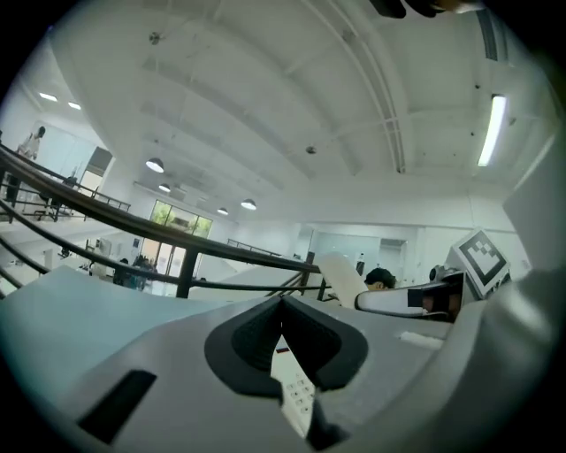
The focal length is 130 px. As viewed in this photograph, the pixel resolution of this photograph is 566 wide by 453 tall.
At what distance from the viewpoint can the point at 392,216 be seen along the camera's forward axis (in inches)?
96.53

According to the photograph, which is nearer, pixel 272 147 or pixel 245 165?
pixel 272 147

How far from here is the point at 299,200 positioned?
436.6cm

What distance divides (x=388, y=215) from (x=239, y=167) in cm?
465.6

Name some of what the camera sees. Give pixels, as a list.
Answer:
- handset [346, 281]
- keypad [293, 386]

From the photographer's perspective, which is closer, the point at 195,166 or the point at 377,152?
the point at 377,152

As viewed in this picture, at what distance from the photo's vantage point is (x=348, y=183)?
3342 millimetres

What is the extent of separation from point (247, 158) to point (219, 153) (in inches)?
36.12

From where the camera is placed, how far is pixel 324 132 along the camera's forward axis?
236.1cm

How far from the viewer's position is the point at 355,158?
2.925 m

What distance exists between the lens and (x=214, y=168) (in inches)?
179.37

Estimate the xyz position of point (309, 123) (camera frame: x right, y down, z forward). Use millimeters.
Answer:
(554, -2214, 2411)

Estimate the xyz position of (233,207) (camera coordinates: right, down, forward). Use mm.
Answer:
(-2563, -1002, 6571)

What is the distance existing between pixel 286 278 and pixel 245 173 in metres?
3.798

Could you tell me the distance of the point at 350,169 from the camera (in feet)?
10.149

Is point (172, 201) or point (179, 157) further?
point (172, 201)

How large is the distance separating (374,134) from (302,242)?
4225 mm

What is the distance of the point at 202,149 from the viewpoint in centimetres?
365.1
